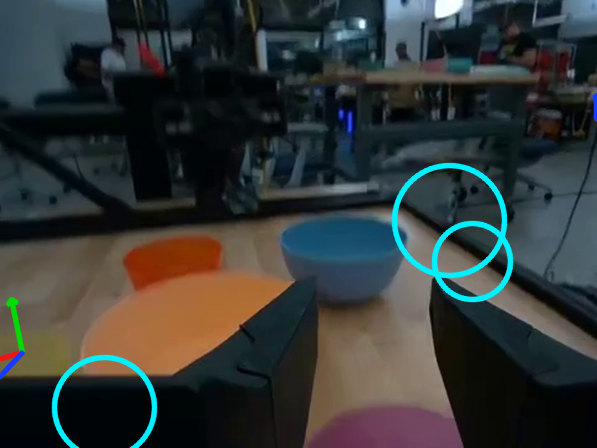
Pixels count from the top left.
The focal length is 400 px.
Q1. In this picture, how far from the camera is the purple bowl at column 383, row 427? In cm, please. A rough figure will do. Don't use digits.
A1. Thirty centimetres.

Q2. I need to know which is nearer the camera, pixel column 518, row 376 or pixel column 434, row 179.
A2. Pixel column 518, row 376.

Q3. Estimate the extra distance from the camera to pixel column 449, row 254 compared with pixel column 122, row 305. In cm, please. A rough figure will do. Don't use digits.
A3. Twenty-four centimetres.

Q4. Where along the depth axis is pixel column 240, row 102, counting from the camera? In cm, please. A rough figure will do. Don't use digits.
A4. Fifty-seven centimetres.

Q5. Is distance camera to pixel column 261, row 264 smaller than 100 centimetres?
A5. Yes.

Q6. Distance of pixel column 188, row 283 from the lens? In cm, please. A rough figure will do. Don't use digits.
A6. Thirty-eight centimetres.

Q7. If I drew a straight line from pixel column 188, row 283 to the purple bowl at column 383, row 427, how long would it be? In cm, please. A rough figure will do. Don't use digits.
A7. Twenty-one centimetres.

